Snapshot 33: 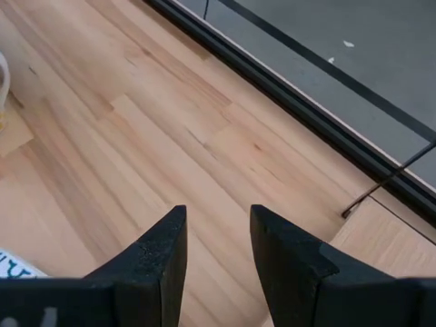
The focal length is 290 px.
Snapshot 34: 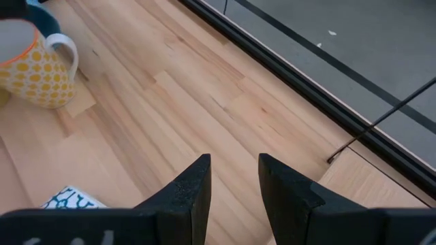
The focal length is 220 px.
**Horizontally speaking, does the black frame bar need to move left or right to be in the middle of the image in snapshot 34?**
left

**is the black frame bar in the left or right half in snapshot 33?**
right

